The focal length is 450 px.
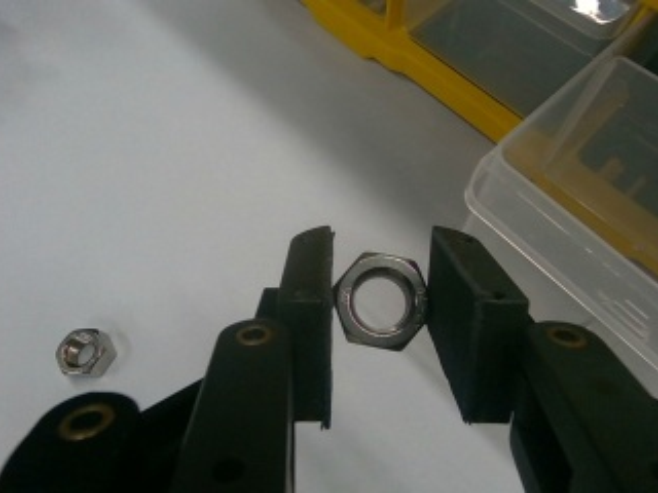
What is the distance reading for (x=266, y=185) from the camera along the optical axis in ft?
0.833

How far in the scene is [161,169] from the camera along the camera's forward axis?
0.261 m

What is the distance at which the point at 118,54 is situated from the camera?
30.1cm

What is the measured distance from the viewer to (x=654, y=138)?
165 mm

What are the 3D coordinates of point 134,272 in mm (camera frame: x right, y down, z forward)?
(-101, 13, 234)

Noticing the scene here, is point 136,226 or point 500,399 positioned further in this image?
point 136,226

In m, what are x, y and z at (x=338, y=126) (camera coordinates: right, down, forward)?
(0.006, -0.073, 0.269)

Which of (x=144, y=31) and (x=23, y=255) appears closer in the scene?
(x=23, y=255)

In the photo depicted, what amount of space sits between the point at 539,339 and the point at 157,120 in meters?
0.266

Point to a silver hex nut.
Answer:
(379, 300)

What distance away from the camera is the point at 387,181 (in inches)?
9.91

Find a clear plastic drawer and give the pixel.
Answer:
[624,194]

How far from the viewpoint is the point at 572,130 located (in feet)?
0.616

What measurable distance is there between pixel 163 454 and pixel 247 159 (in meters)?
0.215

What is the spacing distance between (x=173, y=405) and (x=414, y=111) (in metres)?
0.242

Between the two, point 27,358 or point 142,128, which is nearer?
point 27,358

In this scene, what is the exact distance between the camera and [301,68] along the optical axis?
0.951 feet

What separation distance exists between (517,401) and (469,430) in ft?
0.453

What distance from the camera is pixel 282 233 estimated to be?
0.241 meters
